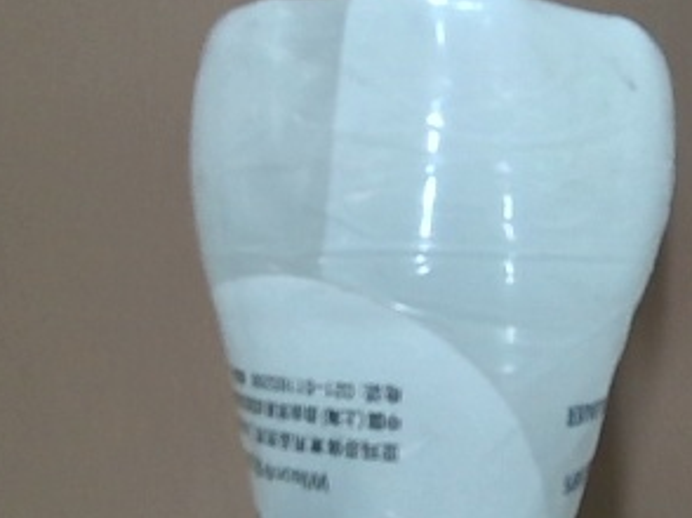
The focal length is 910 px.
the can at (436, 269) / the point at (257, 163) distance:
2.6 cm.
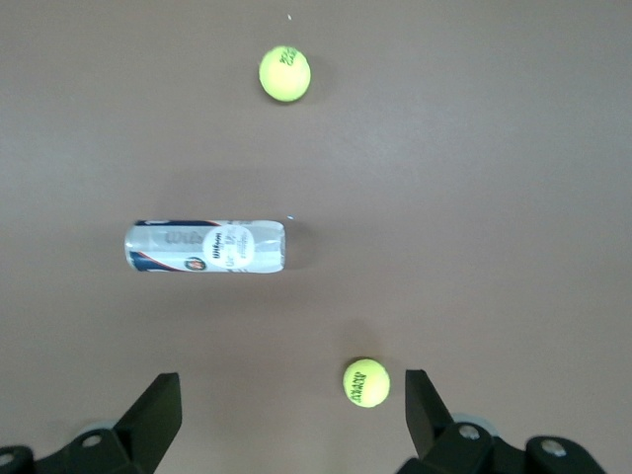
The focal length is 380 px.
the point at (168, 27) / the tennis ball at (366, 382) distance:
58.5 cm.
